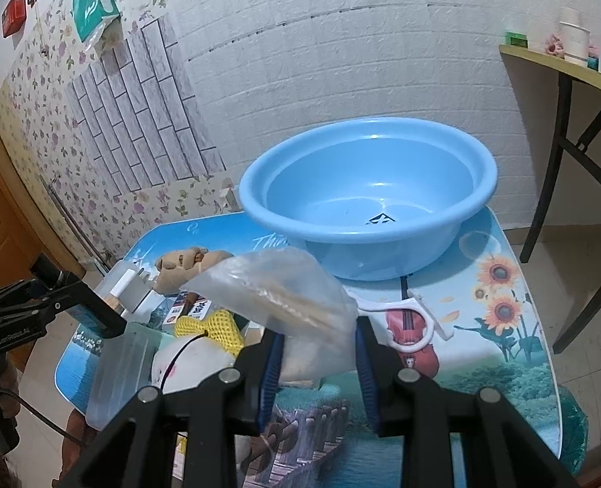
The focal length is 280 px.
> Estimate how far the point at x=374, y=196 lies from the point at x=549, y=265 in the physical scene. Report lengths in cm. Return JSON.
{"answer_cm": 90.9}
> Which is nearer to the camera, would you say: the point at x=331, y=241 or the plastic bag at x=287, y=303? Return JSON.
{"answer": "plastic bag at x=287, y=303"}
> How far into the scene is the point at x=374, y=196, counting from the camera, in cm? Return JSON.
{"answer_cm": 35.6}
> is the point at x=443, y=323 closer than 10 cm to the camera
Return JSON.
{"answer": false}
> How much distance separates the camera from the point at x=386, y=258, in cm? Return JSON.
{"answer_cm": 21.2}
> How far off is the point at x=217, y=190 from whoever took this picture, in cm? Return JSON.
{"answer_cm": 95.0}
